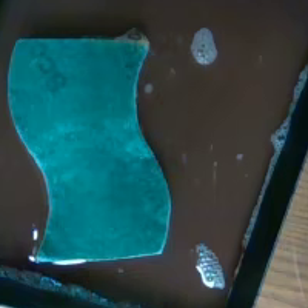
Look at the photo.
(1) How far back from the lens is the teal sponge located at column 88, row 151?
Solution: 28.2 centimetres
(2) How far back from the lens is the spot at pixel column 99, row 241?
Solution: 28.5 centimetres
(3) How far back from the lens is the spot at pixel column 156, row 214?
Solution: 28.8 centimetres
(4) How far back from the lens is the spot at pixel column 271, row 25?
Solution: 28.9 centimetres
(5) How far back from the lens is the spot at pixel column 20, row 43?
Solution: 27.4 centimetres
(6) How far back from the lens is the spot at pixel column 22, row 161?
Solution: 27.8 centimetres
